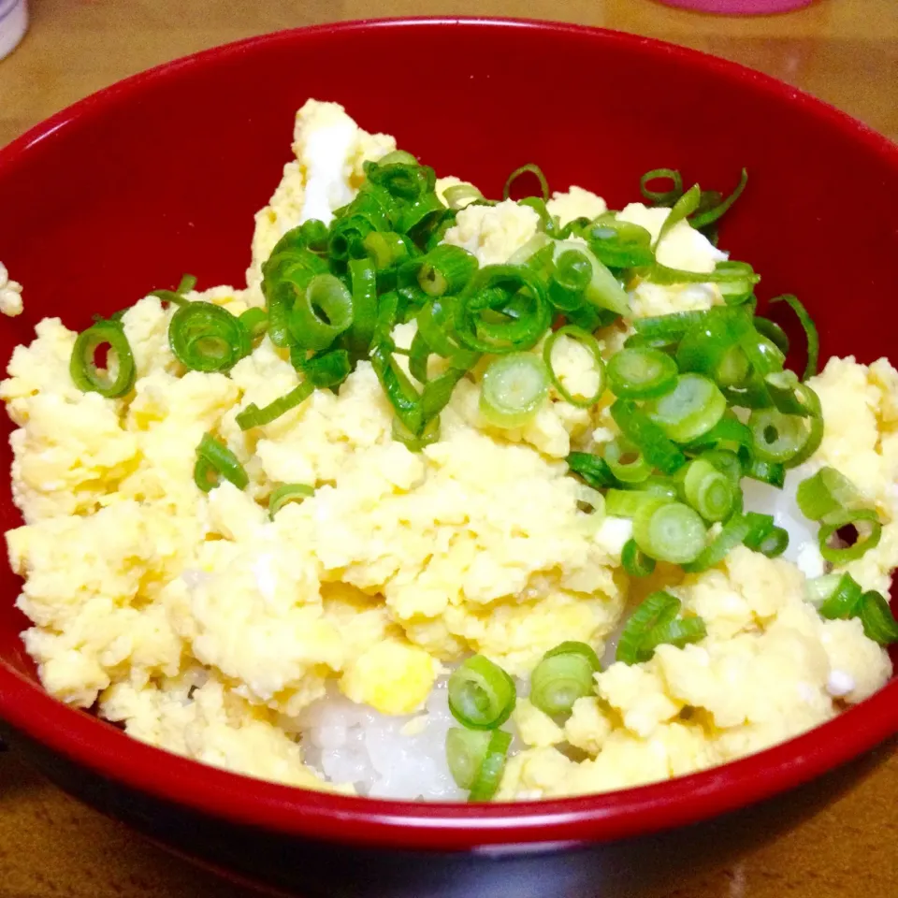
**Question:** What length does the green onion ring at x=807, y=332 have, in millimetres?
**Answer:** It comes to about 12mm.

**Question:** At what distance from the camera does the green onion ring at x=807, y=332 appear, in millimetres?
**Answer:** 216mm or so.

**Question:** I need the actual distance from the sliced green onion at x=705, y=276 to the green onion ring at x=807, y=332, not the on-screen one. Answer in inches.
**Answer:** Approximately 0.8in.

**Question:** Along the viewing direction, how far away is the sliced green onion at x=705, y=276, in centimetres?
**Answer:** 20.7cm, roughly.

